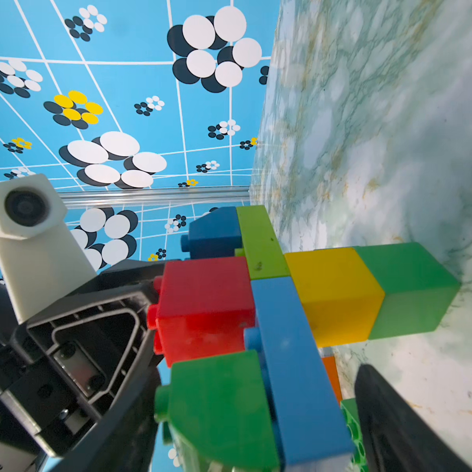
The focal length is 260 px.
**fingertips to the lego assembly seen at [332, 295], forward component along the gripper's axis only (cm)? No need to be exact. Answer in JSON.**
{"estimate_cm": 3}

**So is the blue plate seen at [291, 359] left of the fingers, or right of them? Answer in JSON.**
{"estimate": "right"}

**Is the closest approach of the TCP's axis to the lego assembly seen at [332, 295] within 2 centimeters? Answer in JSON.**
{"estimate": false}

